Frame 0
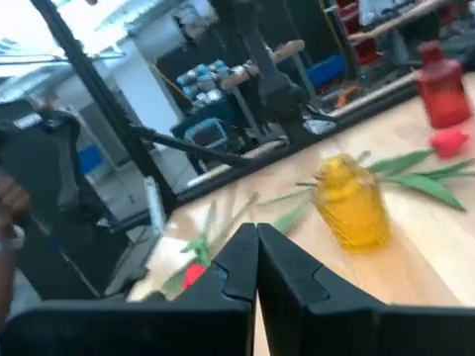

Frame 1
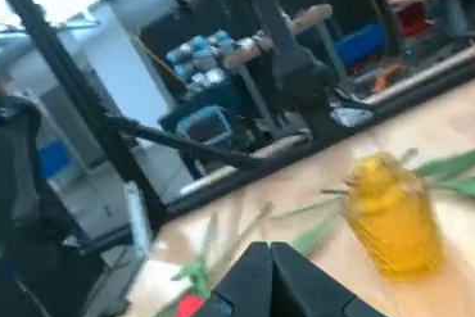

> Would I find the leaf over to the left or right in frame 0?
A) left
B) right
B
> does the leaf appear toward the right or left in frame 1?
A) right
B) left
A
